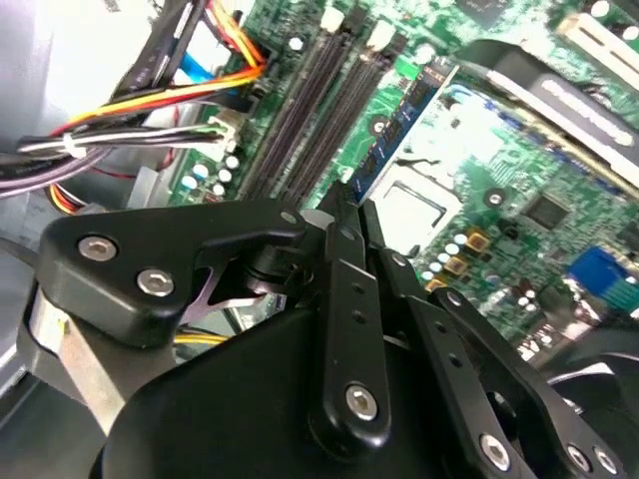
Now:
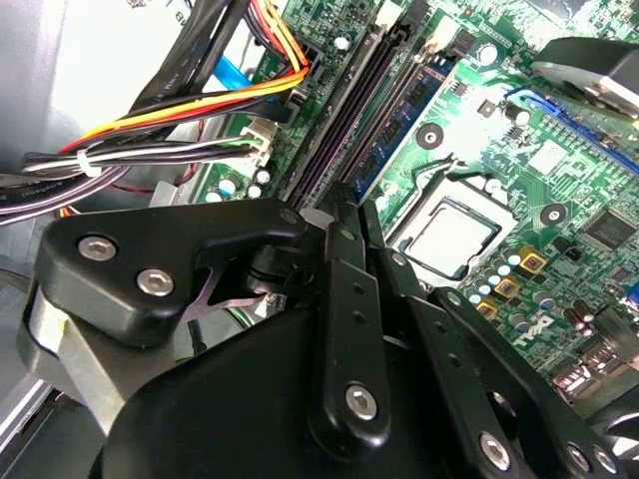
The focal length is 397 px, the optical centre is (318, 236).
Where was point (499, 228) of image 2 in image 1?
[445, 209]
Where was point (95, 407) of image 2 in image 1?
on the gripper
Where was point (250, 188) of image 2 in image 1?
[220, 171]
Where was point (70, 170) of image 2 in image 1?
[58, 150]
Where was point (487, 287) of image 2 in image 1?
[438, 265]
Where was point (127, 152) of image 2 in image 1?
[107, 135]
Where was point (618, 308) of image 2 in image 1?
[559, 286]
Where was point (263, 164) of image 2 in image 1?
[230, 150]
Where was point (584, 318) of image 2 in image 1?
[527, 294]
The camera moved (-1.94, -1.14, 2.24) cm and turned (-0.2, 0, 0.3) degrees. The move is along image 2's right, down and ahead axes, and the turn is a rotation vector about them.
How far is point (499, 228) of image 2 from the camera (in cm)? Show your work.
In image 1: (445, 209)
Lens distortion: small
Corrected for the turn = (445, 209) rotated by (0.2, 0, -0.3) degrees = (445, 207)
Shift in x = 445 − 499 = -54 px
Pixels from centre = 445 − 318 = 127 px
Depth = (focal length × move right − pixels from centre × move ahead) ÷ shift = (397 × (-1.94) − 127 × 2.24) ÷ (-54) = (-770.18 − 284.48) ÷ (-54) = -1054.66 ÷ (-54) = 19.5 cm
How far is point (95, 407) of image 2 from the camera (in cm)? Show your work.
In image 1: it moves with the camera, so can't triangulate
Estimated depth ≈ 7.0 cm
